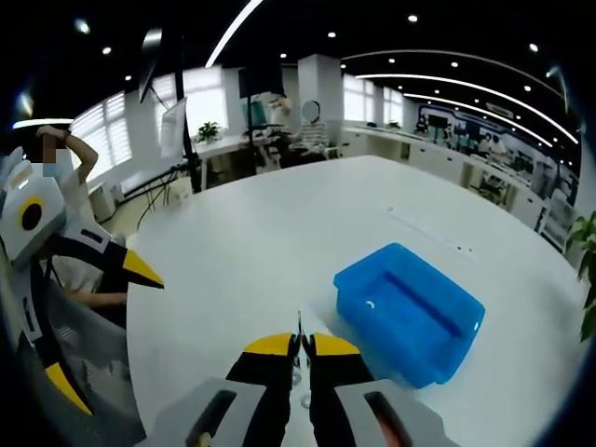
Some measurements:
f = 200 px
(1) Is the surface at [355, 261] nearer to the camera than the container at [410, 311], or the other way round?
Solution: The container at [410, 311].
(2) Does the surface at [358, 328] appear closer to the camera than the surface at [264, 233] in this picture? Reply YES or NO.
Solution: YES.
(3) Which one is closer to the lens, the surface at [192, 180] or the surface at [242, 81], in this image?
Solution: The surface at [192, 180].
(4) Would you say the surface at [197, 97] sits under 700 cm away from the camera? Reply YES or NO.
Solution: YES.
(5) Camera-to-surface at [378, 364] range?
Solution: Approximately 17.0 cm.
